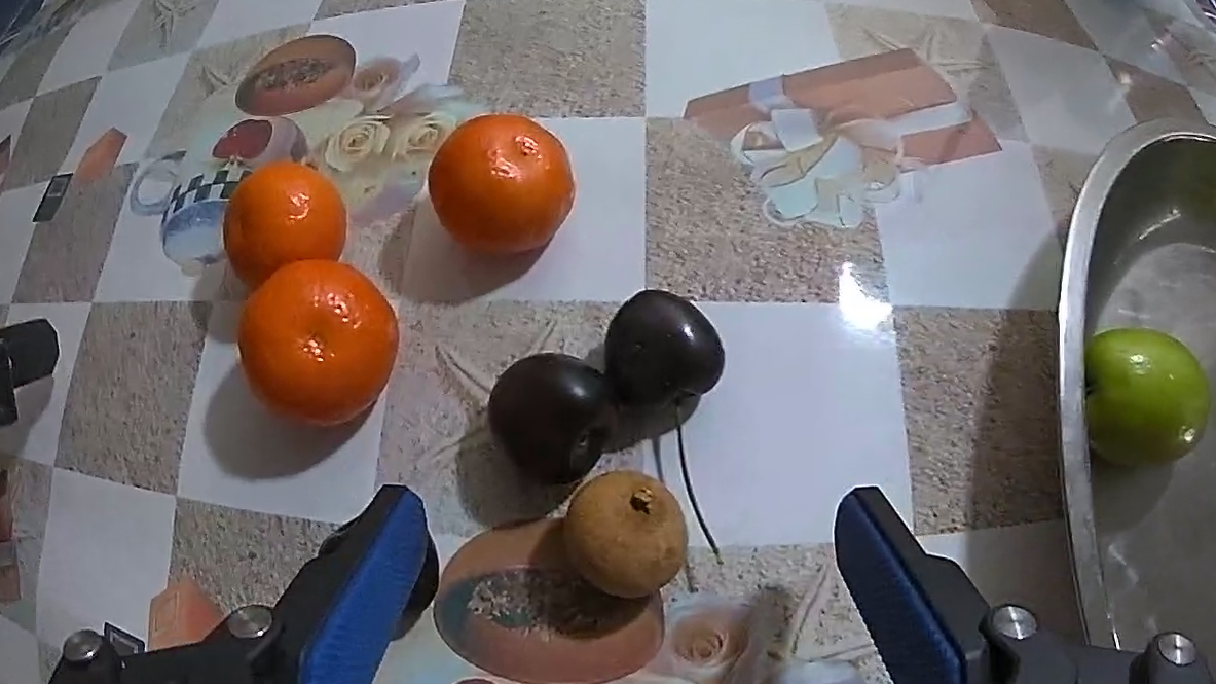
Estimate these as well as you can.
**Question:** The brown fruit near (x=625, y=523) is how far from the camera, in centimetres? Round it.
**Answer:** 12 centimeters

